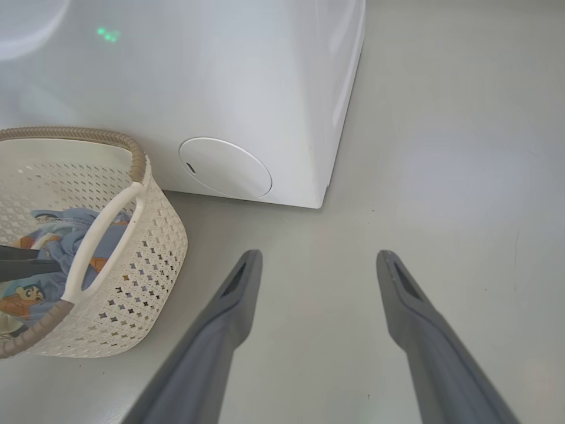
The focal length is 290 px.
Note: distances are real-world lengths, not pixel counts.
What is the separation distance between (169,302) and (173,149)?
18.0 cm

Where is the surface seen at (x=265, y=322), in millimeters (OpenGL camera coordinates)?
(-18, -122, -321)

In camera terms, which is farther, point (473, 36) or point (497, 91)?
point (473, 36)

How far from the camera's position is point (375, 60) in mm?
533

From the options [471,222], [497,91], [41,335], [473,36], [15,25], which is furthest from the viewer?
[473,36]

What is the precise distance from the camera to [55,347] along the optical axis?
23.2cm

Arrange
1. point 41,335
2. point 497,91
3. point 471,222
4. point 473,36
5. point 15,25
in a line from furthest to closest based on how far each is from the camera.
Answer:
point 473,36 > point 497,91 > point 471,222 > point 15,25 > point 41,335

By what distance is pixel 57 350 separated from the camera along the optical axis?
24.0 centimetres

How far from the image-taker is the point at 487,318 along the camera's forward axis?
0.28 metres

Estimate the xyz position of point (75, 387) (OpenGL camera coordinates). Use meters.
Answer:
(-0.225, -0.191, -0.323)

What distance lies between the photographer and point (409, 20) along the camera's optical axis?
587 millimetres

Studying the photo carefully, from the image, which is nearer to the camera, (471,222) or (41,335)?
(41,335)

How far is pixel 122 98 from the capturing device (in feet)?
0.92

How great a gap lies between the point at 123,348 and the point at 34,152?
26.9 centimetres

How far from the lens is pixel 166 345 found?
1.081 feet

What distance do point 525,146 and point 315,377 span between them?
1.384ft

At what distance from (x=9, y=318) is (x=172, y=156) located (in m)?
0.24

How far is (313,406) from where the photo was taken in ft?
0.88

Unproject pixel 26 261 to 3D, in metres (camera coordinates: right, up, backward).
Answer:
(-0.242, -0.047, -0.286)

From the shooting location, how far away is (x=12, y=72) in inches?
11.19

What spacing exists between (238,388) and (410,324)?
10.97 inches

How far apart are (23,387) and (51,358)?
0.04 metres

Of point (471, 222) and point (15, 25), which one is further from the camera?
point (471, 222)
